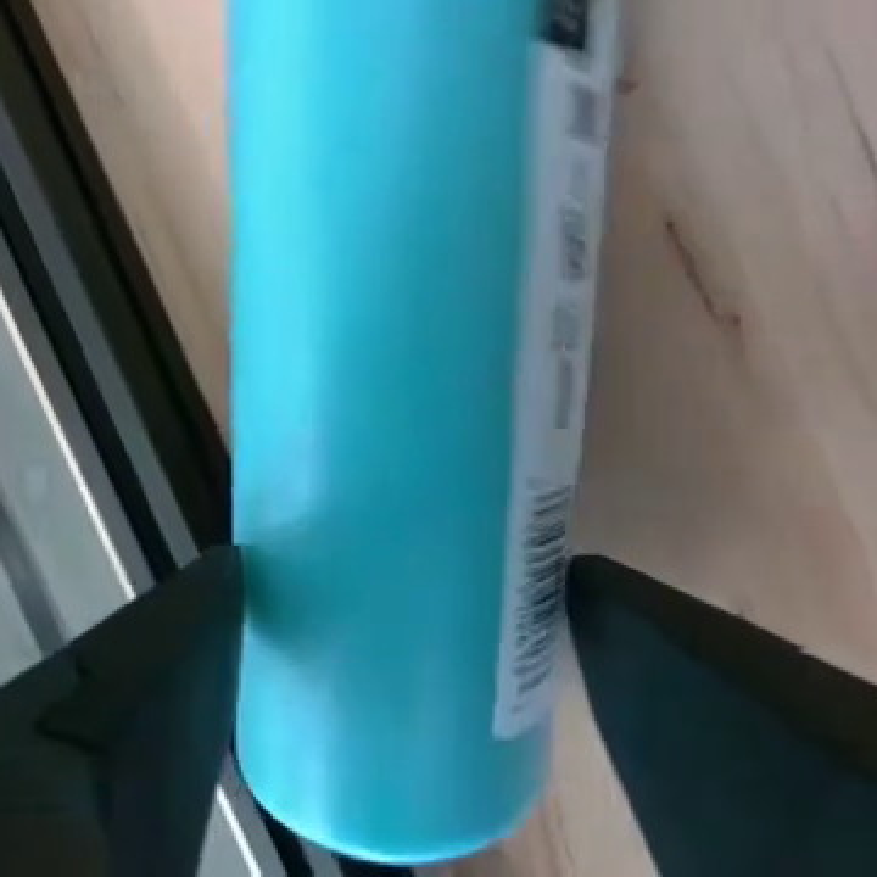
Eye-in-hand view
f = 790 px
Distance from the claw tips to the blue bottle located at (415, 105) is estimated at 6.1 centimetres.
